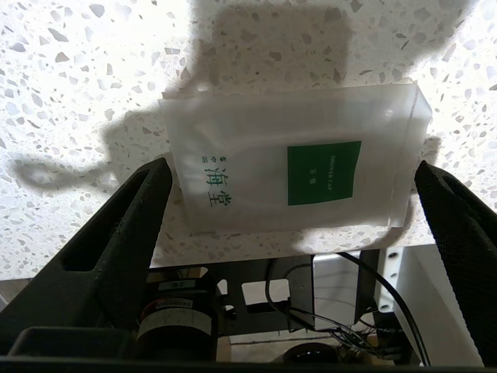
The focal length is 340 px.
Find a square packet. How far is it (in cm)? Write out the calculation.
Pixel: (297, 165)
Endpoints: (176, 170), (419, 153)
Size in the image = sqrt((419 - 176)**2 + (170 - 153)**2) = 244 px
Physical size ~ 9.8 cm
Distance = focal length * physical size / size in the image = 340 * 9.8 / 244 = 13.7 cm
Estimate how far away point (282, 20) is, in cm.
10.9
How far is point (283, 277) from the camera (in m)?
0.383
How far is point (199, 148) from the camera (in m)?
0.126
